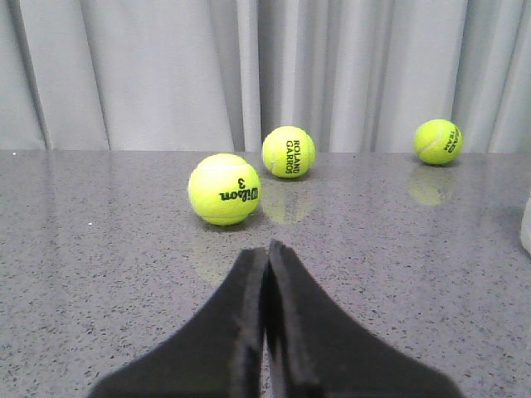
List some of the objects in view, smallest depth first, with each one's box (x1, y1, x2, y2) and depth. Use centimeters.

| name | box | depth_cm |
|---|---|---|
| yellow tennis ball | [188, 153, 261, 226] | 35.4 |
| yellow tennis ball | [262, 126, 315, 178] | 49.4 |
| yellow tennis ball | [414, 119, 463, 165] | 56.6 |

